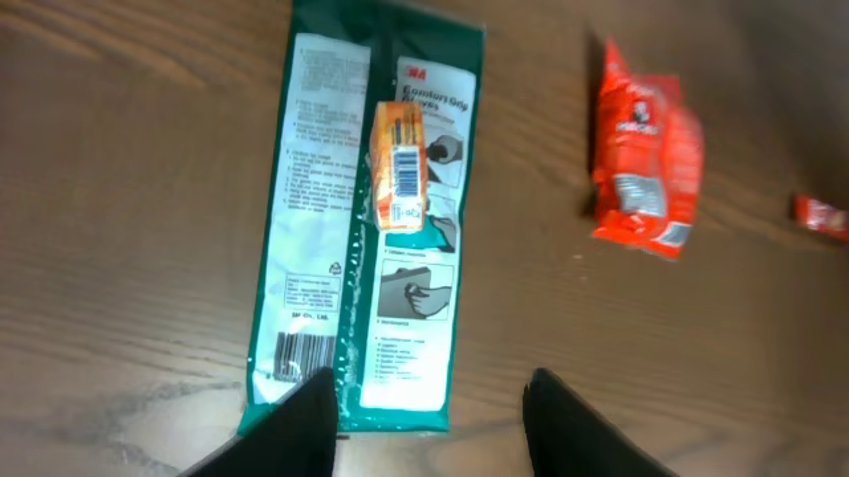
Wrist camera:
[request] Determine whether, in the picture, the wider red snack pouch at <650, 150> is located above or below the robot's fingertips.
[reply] above
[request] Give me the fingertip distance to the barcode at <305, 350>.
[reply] 19.7 centimetres
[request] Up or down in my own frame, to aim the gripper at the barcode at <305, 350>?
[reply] down
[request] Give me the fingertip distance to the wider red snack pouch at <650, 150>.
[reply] 29.7 centimetres
